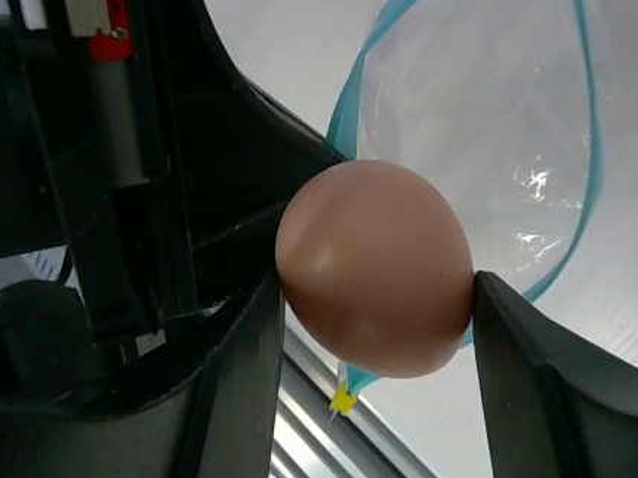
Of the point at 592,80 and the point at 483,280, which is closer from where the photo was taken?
the point at 483,280

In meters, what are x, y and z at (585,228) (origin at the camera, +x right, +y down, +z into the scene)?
(0.144, -0.005, 0.299)

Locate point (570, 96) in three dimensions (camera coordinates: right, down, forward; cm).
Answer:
(13.5, -7.6, 29.5)

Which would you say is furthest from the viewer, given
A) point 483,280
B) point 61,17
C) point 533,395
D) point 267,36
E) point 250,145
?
point 267,36

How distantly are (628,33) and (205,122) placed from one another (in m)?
0.238

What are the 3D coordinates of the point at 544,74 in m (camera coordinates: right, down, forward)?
(0.123, -0.090, 0.301)

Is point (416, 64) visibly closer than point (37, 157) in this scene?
No

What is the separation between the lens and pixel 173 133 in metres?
0.135

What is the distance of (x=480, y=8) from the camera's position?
12.48 inches

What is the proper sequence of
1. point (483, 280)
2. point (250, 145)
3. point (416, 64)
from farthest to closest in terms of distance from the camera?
point (416, 64), point (250, 145), point (483, 280)

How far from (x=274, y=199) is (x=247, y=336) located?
0.249 ft

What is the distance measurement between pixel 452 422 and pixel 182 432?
32.0cm

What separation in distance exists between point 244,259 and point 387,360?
0.201 ft

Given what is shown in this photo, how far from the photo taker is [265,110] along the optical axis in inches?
6.08

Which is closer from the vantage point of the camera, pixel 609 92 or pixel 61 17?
pixel 61 17

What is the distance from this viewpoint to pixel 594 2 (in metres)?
0.282

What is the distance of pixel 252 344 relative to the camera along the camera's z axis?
0.334 ft

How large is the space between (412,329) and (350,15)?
0.287 m

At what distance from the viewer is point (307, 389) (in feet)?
1.393

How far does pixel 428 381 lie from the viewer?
1.203 feet

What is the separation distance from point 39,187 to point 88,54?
0.119 feet

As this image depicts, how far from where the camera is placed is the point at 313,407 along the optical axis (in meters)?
0.423

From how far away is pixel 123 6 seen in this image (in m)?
0.112
